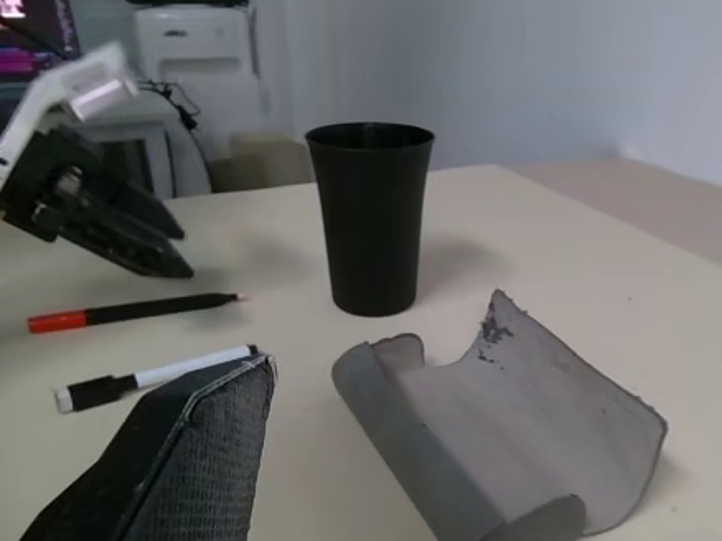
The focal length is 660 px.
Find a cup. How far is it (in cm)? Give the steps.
Location: (370, 259)
Endpoints: (370, 122), (370, 315)
Apparent span = 315 - 122 = 193 px
Real span ≈ 13.3 cm
Distance from the camera = focal length × real span / apparent span = 660 × 13.3 / 193 = 45.5 cm
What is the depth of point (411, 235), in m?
0.427
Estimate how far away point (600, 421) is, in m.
0.299
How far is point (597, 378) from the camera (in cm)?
30.1
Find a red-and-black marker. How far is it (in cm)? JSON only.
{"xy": [91, 317], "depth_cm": 41.2}
